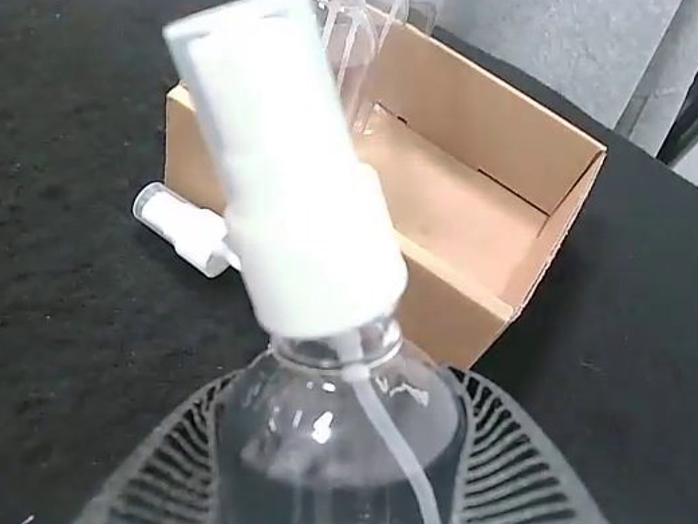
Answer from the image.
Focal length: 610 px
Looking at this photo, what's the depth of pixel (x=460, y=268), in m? Around 0.282 m
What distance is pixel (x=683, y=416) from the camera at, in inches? Around 10.3 in
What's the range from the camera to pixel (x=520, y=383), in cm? Around 25.0 cm
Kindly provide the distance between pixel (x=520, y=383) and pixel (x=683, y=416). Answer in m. Around 0.078 m
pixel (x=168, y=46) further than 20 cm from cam Yes
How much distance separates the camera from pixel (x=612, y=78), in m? Around 0.512 m
